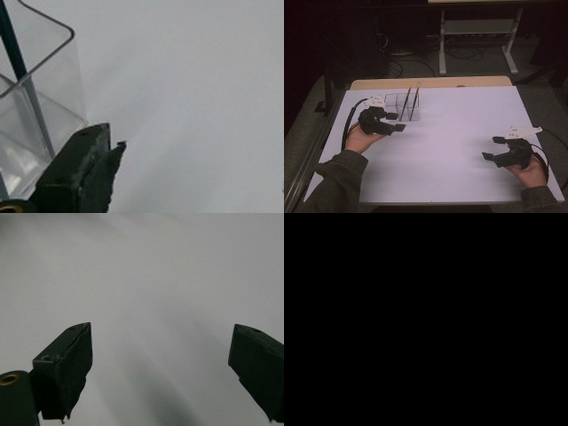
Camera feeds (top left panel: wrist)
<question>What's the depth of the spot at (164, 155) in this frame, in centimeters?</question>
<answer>24.7</answer>
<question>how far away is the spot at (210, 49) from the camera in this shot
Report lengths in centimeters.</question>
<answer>31.4</answer>
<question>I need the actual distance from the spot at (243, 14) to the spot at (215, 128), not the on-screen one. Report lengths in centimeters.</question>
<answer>14.7</answer>
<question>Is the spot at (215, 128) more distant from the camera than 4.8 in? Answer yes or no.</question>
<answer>Yes.</answer>
